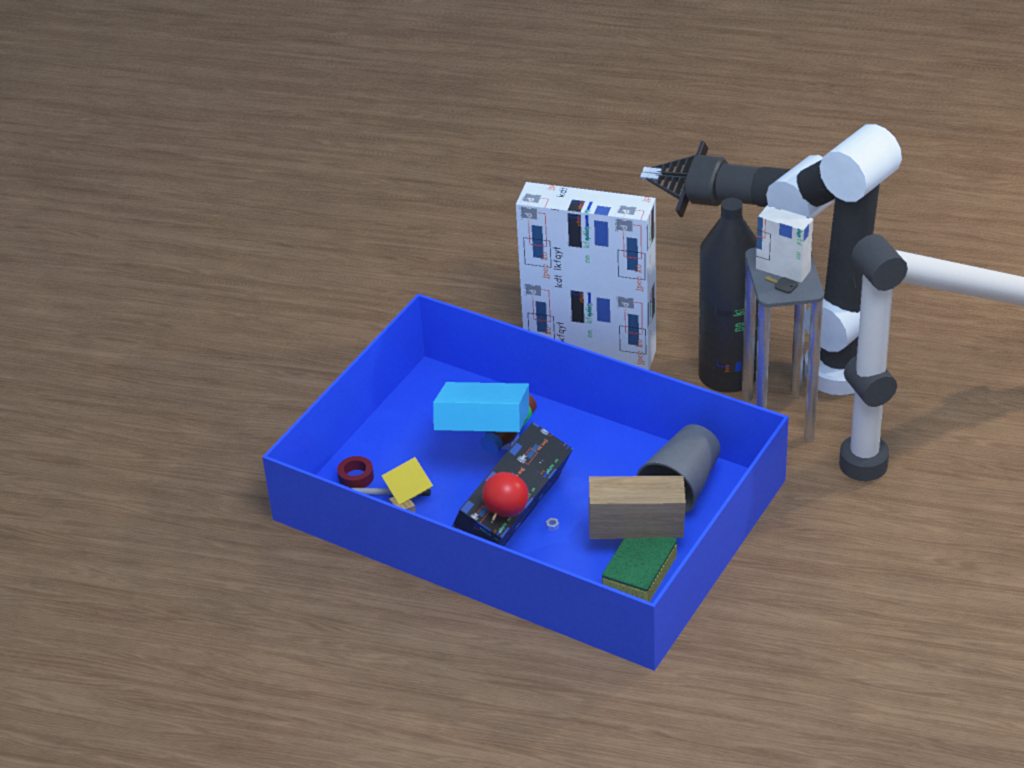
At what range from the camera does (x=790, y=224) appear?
2845 mm

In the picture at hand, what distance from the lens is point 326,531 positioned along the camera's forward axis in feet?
9.603

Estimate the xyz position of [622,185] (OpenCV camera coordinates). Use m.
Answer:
(0.184, -0.330, 3.540)

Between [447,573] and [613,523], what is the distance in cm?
23.2

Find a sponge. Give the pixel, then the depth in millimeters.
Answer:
(640, 566), 2825 millimeters

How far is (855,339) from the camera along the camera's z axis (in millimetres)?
3079

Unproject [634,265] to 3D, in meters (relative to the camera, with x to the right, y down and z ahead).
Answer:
(0.176, -0.170, 3.049)

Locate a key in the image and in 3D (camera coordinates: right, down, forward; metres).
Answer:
(783, 284), at (0.368, -0.135, 2.887)

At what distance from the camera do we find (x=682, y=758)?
2624 mm

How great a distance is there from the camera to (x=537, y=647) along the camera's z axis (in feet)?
9.100

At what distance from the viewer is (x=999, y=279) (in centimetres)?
290.5

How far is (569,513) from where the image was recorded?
295.5cm

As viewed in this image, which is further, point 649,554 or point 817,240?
point 817,240

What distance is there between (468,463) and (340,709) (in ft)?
1.555

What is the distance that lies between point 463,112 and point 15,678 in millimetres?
1400

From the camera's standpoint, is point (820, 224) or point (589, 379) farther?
point (820, 224)

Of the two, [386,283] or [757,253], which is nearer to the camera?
[757,253]

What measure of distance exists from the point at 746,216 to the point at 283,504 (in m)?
0.972

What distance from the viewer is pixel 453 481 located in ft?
9.891
